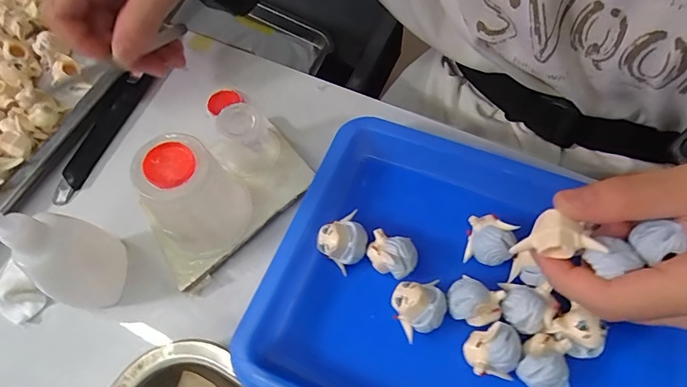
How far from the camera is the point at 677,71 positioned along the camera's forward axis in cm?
22.2

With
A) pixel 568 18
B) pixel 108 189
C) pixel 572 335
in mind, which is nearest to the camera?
pixel 572 335

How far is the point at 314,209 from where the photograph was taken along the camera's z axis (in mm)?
256

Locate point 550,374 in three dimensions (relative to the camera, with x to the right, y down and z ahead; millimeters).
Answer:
(100, 88, 210)

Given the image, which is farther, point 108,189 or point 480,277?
point 108,189

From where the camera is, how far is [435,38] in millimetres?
341

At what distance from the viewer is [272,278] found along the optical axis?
237mm

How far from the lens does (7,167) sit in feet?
0.922

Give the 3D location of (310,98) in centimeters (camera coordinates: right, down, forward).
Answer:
(-2.5, -7.1, 32.2)

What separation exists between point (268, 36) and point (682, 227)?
0.674 metres

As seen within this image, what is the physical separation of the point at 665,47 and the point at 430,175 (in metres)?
0.139

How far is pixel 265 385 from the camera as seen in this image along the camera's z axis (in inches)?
8.41

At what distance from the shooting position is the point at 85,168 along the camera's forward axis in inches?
11.79

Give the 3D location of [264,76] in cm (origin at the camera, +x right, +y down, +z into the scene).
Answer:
(-6.1, -9.0, 33.4)

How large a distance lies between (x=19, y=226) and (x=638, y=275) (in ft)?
0.871

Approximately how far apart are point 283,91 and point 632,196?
0.233m

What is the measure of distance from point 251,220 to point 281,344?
7.6cm

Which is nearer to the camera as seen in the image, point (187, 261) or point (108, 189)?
point (187, 261)

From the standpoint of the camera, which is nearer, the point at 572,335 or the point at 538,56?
the point at 572,335

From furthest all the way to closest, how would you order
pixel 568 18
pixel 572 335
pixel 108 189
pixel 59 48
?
1. pixel 59 48
2. pixel 108 189
3. pixel 568 18
4. pixel 572 335

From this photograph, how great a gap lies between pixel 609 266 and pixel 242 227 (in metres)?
0.192

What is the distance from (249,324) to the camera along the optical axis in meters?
0.227

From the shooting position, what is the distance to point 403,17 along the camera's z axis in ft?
1.163
